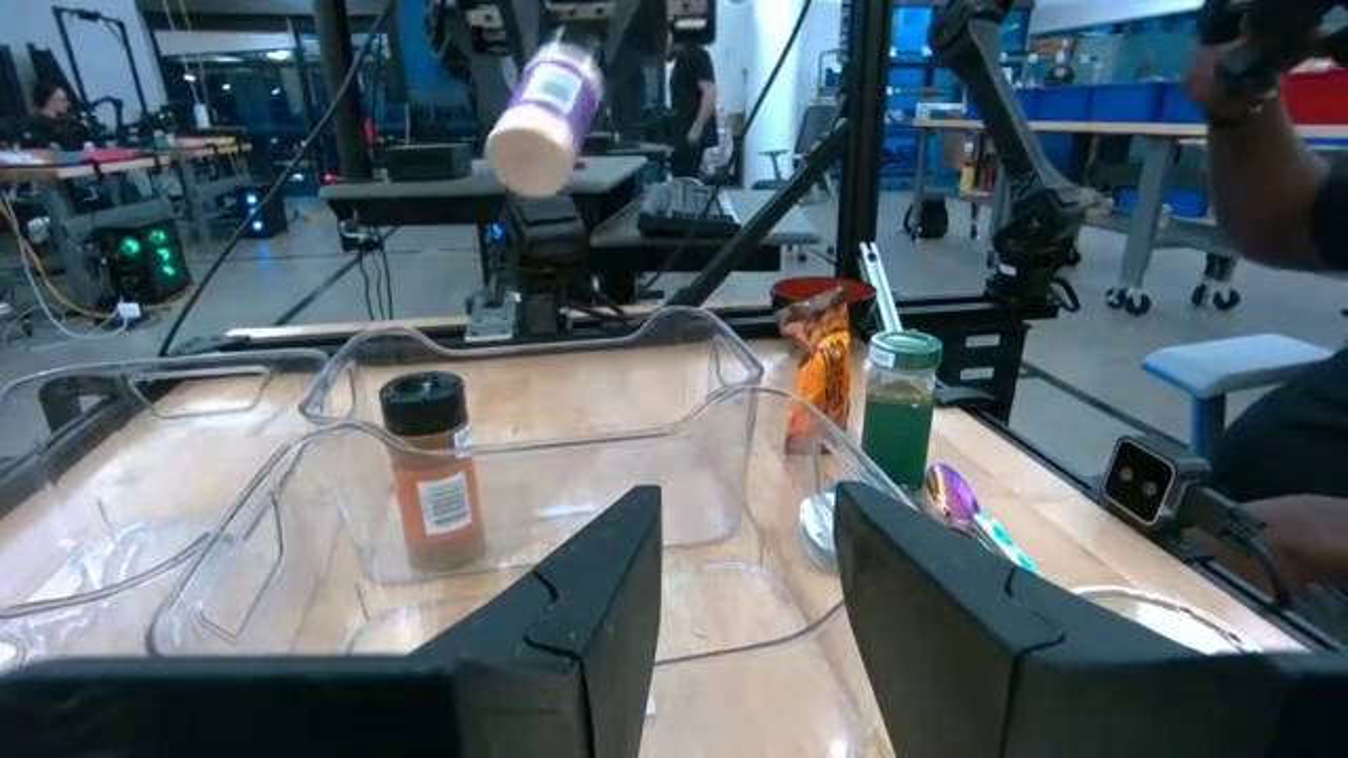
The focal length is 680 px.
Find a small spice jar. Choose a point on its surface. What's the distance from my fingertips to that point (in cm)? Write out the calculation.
Where the fingertips would meet: at (743, 504), depth ≈ 11.0 cm
Small spice jar: at (424, 399), depth ≈ 36.2 cm
Forward = object depth - fingertip depth = 36.2 - 11.0 = 25.2 cm
Right of the fingertips ≈ -14.6 cm
Down from the fingertips ≈ -1.2 cm
Straight-line distance = √(forward² + right² + down²) = √(25.2² + (-14.6)² + (-1.2)²) = 29.1 cm
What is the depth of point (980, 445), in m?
0.539
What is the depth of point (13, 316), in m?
3.426
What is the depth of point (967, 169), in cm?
440.7
